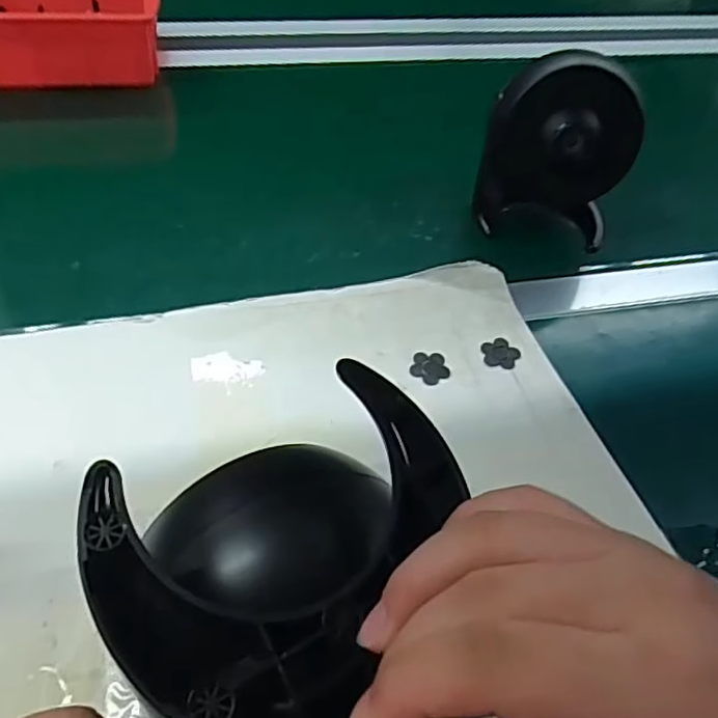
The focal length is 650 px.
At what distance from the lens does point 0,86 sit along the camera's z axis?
24.43 inches

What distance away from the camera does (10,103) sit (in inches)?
25.18

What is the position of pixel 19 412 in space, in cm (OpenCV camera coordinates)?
(-19.7, 3.1, 37.6)

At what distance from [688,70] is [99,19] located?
123.5cm

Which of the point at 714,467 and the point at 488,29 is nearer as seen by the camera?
the point at 714,467

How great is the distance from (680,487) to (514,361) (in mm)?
126

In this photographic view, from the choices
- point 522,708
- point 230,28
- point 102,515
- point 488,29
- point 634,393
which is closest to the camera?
point 522,708

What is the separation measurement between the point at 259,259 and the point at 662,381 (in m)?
0.304

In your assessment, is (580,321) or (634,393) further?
(580,321)

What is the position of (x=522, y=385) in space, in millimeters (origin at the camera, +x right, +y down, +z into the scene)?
(108, 17, 427)

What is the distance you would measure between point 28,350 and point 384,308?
0.233 meters

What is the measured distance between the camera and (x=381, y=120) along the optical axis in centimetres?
67.1

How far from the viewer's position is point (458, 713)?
5.22 inches

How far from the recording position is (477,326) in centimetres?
45.7

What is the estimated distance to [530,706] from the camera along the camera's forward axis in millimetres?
128

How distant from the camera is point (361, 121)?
0.661m

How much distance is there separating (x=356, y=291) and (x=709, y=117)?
1.231 metres

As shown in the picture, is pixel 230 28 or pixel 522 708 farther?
pixel 230 28

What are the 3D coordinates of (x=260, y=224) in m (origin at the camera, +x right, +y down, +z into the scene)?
(-0.080, -0.109, 0.528)

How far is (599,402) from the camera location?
42.7cm

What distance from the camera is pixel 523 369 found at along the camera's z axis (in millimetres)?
435

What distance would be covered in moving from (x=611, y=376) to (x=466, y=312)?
108 mm

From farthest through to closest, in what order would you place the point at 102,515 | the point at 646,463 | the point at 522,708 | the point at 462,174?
the point at 462,174 > the point at 646,463 > the point at 102,515 > the point at 522,708
